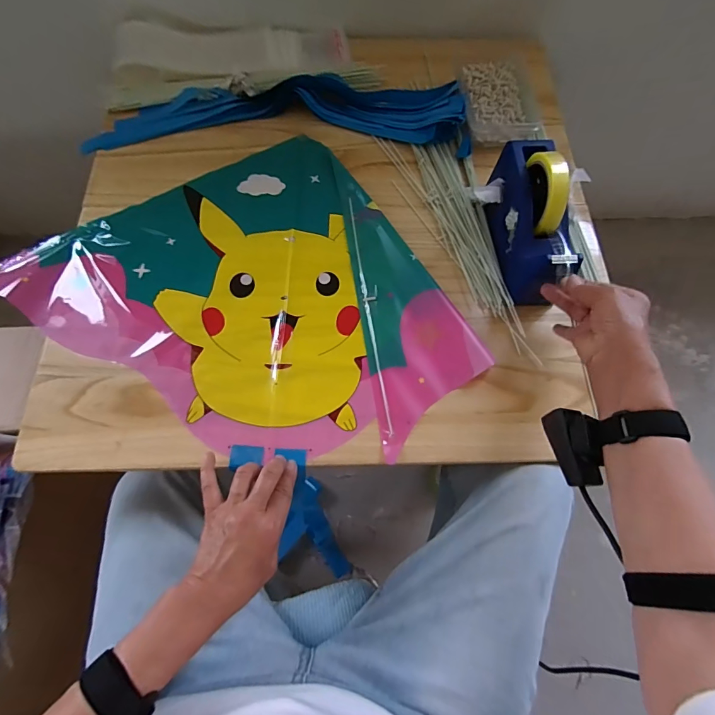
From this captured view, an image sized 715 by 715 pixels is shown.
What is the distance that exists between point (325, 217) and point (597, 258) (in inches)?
15.87

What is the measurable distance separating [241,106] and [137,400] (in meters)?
0.512

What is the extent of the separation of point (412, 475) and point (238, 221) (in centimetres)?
67.9

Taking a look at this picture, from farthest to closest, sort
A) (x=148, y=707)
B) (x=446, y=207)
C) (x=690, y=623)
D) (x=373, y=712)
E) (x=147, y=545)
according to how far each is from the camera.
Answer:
(x=446, y=207) > (x=147, y=545) > (x=373, y=712) > (x=148, y=707) > (x=690, y=623)

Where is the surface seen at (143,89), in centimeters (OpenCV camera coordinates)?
(-36.1, -45.1, 65.7)

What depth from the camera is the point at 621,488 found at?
0.310 meters

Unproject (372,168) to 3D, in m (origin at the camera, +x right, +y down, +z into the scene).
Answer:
(0.025, -0.301, 0.620)

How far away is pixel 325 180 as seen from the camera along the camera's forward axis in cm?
60.3

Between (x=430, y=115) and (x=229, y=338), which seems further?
(x=430, y=115)

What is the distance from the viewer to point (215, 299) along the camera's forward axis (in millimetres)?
539

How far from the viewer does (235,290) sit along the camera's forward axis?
0.543m

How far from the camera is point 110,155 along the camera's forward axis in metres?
0.608

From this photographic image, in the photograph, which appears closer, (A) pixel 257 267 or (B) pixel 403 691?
(B) pixel 403 691

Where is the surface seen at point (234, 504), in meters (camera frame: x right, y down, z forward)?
(-0.124, 0.148, 0.393)

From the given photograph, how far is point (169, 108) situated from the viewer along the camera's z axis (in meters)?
0.644

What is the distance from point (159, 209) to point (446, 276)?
439 mm

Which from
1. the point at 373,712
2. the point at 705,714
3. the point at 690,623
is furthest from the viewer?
the point at 373,712

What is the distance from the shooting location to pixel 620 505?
12.02 inches

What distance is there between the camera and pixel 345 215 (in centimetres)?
58.2

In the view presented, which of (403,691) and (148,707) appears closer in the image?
(148,707)

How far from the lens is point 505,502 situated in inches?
17.81

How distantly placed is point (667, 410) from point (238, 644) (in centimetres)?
46.0

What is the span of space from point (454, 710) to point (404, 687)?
4.8 cm
